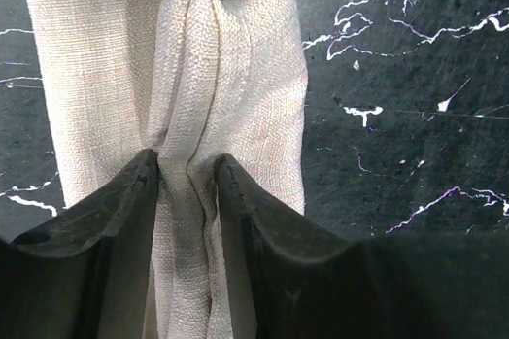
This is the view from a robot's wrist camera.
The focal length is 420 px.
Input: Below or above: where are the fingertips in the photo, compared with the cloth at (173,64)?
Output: Below.
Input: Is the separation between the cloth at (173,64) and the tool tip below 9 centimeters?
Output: Yes.
